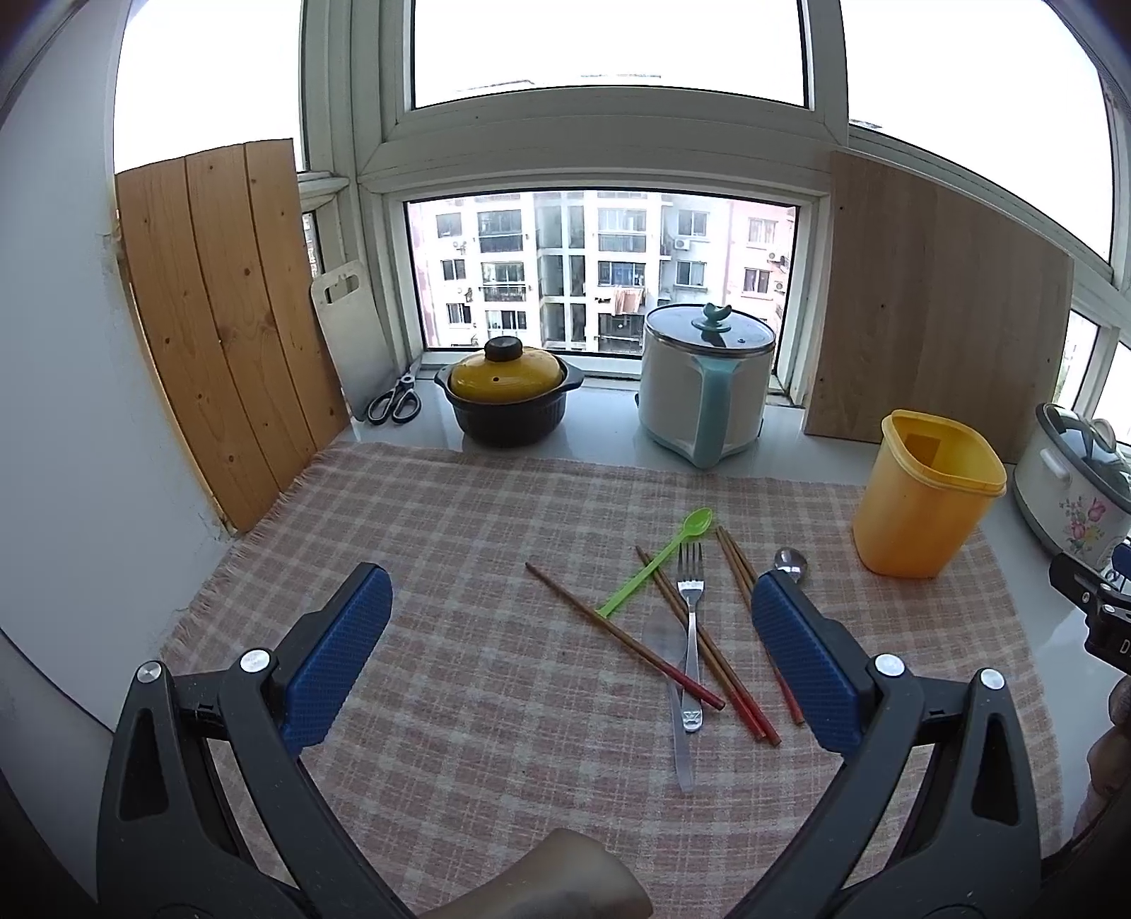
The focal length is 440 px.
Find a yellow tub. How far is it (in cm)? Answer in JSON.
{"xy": [936, 473], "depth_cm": 26.8}
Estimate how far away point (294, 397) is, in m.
0.498
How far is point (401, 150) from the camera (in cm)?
51.2
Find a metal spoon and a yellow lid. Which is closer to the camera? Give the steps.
Metal spoon: at (783, 553), depth: about 39.2 cm
Yellow lid: at (508, 371), depth: about 52.5 cm
Comparison: 39.2 < 52.5
Closer to the camera: metal spoon
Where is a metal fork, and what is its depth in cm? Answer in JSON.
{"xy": [689, 582], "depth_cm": 37.4}
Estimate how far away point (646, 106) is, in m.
0.436
